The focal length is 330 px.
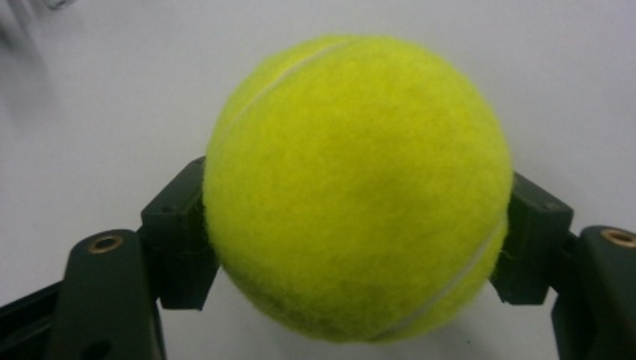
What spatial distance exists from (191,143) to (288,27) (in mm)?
87

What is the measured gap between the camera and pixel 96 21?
0.710 ft

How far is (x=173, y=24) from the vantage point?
0.203 m

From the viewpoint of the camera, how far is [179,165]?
16.4 centimetres

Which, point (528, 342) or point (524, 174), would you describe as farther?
point (524, 174)

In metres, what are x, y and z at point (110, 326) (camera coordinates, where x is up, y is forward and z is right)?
(-0.023, 0.052, -0.033)

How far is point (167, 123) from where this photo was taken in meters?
0.175

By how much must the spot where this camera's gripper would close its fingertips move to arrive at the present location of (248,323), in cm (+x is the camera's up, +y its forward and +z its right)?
(-5.0, 2.0, -3.7)

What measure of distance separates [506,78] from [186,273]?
16.3cm

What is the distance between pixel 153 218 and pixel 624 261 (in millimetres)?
95

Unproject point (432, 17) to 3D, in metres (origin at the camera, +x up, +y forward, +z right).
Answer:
(0.089, 0.176, 0.063)

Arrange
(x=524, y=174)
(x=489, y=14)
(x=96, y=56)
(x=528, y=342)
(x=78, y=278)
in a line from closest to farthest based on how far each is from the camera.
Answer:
(x=78, y=278), (x=528, y=342), (x=524, y=174), (x=489, y=14), (x=96, y=56)

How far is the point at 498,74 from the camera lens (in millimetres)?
158

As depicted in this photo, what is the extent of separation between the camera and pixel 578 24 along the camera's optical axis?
161mm

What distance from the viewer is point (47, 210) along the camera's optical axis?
0.549 feet

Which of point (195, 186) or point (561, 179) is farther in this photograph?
point (561, 179)

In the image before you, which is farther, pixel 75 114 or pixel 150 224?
pixel 75 114

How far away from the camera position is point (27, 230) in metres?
0.165

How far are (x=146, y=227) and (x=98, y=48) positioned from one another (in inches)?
7.61

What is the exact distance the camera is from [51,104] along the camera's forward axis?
0.640ft

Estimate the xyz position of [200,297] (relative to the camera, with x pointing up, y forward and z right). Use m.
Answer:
(-0.028, 0.079, -0.028)

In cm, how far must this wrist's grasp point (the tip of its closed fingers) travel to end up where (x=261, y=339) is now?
6.5

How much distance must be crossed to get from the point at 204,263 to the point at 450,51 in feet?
0.511

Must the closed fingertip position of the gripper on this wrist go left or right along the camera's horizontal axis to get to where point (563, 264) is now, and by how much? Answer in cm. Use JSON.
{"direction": "right", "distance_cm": 4.5}

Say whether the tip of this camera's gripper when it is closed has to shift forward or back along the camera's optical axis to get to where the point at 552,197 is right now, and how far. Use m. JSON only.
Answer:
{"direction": "back", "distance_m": 0.036}

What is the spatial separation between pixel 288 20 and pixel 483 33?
0.107 metres

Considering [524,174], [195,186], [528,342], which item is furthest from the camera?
[524,174]
